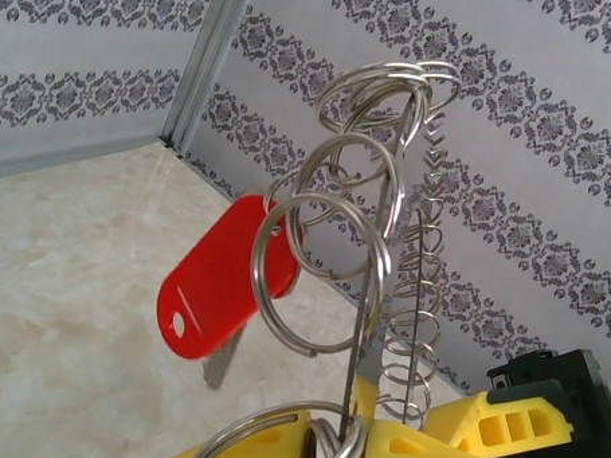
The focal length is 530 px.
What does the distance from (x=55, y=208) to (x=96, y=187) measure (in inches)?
2.87

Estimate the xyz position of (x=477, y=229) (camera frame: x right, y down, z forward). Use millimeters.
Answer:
(238, 0, 719)

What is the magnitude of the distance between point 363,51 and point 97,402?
0.545 metres

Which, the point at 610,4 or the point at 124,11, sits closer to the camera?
the point at 610,4

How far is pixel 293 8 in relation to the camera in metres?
0.768

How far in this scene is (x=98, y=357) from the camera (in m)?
0.508

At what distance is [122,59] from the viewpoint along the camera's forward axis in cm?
73.4

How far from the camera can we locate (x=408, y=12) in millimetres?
688

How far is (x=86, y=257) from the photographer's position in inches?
23.58

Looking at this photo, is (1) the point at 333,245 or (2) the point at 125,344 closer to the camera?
(2) the point at 125,344

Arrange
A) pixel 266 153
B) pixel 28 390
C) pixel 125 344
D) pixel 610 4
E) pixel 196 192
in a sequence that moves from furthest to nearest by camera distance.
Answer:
pixel 266 153 → pixel 196 192 → pixel 610 4 → pixel 125 344 → pixel 28 390

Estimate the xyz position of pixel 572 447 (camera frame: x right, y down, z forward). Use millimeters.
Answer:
(116, 95, 217)

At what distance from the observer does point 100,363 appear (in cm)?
50.4

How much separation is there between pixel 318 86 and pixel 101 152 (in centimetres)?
32.5

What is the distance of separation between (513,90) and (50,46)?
0.554m

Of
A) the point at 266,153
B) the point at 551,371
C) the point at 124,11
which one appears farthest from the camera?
the point at 266,153

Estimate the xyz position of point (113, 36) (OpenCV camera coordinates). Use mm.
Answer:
(-244, -245, 696)

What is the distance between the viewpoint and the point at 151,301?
59.1 centimetres

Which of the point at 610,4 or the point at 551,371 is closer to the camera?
the point at 551,371

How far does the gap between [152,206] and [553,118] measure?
1.727 feet

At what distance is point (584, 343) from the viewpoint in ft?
2.252

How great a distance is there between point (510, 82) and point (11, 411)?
632mm

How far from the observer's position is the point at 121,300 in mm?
574
